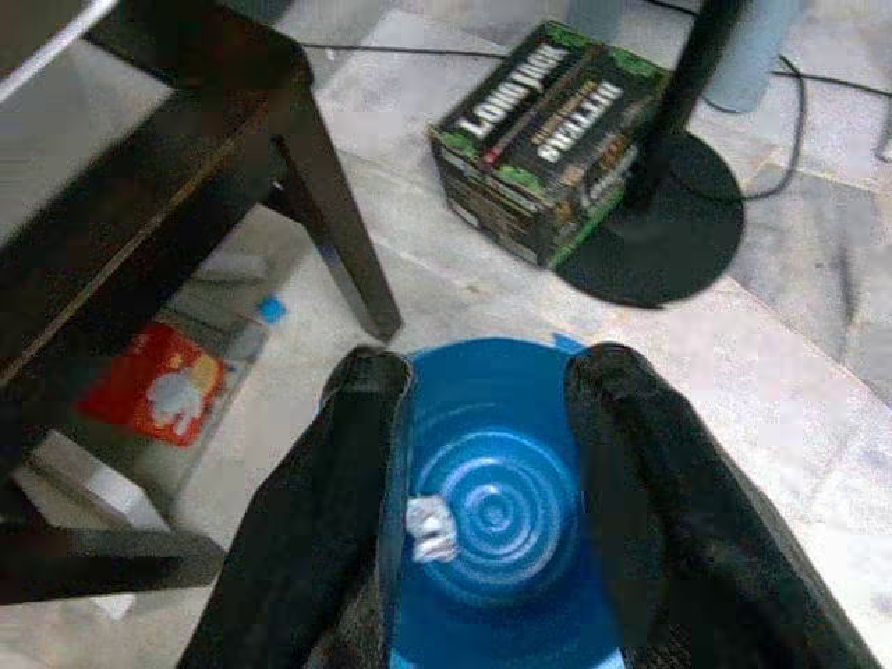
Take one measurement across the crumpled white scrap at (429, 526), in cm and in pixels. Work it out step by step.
True size: about 6.6 cm
Edge pixels: (428, 497), (432, 561)
Size in the image = sqrt((432 - 428)^2 + (561 - 497)^2) = 64 px
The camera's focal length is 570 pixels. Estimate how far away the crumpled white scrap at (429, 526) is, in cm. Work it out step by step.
Depth = focal length * true size / size in the image = 570 * 6.6 / 64 = 58.8 cm
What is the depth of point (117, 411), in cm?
57.3
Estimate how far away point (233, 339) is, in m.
0.733
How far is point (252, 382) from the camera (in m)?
0.721
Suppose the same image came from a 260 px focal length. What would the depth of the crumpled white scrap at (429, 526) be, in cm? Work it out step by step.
Depth = focal length * true size / size in the image = 260 * 6.6 / 64 = 26.8 cm
